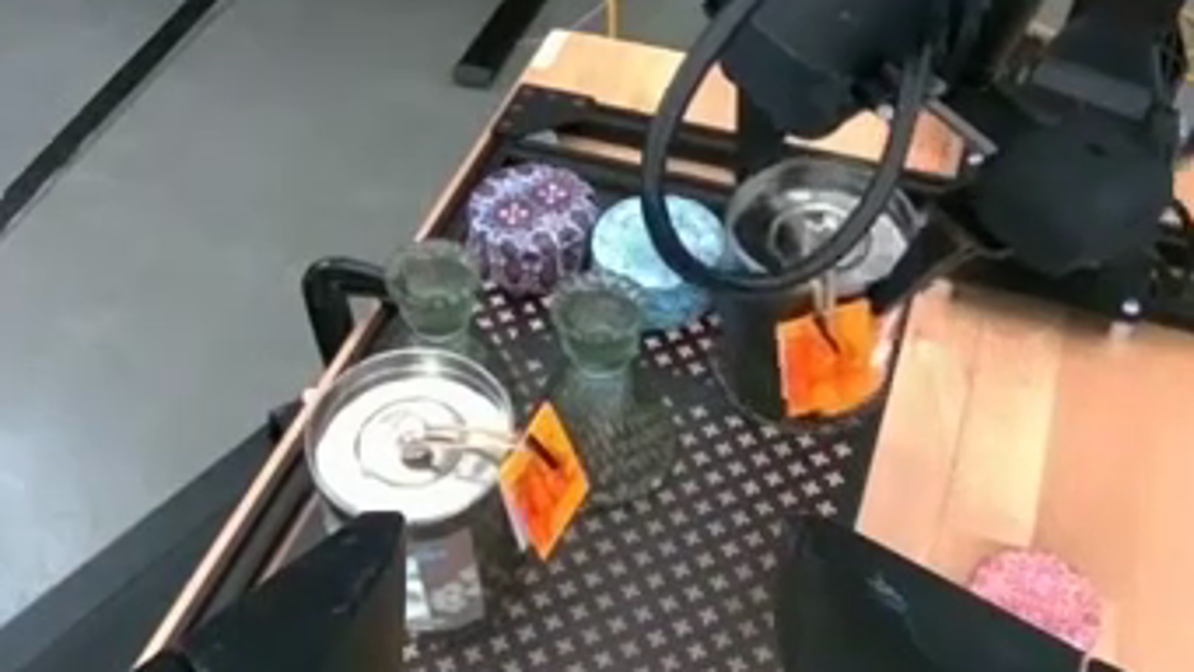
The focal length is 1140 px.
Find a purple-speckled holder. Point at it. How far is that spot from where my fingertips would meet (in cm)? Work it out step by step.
Where the fingertips would meet: at (588, 563), depth ≈ 11.0 cm
Purple-speckled holder: at (530, 211), depth ≈ 54.5 cm
Ahead = object depth - fingertip depth = 54.5 - 11.0 = 43.5 cm
Right of the fingertips ≈ 1.3 cm
Down from the fingertips ≈ -9.3 cm
Distance = sqrt(ahead^2 + right^2 + down^2) = sqrt(43.5^2 + 1.3^2 + (-9.3)^2) = 44.5 cm
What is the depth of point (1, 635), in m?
1.01
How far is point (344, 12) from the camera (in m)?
2.48
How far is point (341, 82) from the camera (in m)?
2.32
